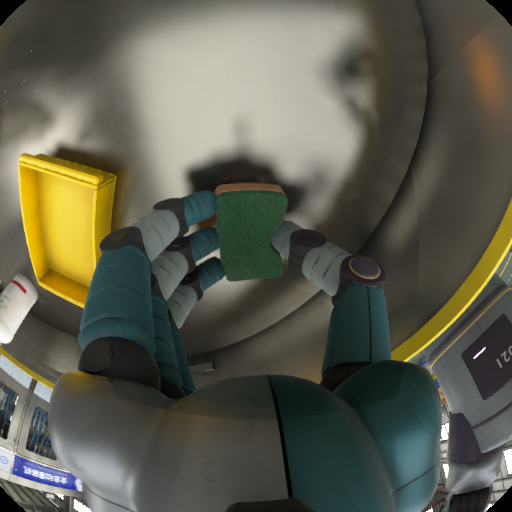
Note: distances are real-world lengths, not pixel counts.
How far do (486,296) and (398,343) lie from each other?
423mm

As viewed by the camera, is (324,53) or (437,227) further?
(437,227)

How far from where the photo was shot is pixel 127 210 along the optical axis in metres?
0.20

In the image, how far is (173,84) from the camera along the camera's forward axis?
0.13 metres

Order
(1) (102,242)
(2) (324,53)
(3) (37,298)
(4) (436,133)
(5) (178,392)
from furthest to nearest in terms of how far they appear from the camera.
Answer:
(3) (37,298) → (4) (436,133) → (2) (324,53) → (1) (102,242) → (5) (178,392)

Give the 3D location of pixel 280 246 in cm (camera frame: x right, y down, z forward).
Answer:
(2.2, -0.8, 18.3)

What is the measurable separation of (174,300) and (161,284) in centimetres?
3.4

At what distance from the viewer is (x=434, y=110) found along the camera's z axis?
135mm

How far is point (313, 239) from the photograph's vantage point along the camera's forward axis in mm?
164

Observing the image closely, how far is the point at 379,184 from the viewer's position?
0.20 m

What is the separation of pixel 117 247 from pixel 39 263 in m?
0.29

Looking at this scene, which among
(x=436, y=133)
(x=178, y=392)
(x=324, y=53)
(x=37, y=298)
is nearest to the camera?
(x=178, y=392)

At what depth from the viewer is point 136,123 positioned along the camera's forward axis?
0.15 meters

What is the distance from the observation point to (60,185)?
0.16m

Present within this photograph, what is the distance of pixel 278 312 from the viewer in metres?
0.31

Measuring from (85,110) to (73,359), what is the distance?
1.606 ft

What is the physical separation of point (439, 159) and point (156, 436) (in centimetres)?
29.4

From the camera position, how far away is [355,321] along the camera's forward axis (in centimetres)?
9.5

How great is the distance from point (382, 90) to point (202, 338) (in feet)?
1.47

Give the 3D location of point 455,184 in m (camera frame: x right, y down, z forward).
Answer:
(0.201, -0.072, 0.131)

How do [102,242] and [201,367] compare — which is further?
[201,367]

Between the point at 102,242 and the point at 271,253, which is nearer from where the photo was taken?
the point at 102,242

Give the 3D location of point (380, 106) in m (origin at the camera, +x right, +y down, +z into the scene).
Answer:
(0.131, -0.157, 0.150)
